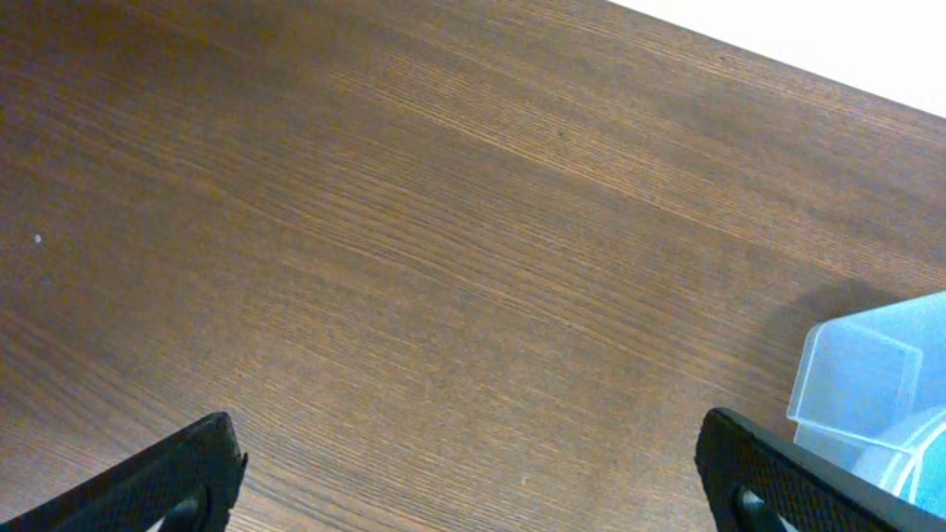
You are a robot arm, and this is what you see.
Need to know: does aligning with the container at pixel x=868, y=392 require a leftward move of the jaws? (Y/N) N
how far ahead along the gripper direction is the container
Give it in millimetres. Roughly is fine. Something like 169 millimetres.
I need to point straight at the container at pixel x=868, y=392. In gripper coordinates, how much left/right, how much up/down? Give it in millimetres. It's 253 millimetres right and 135 millimetres down.
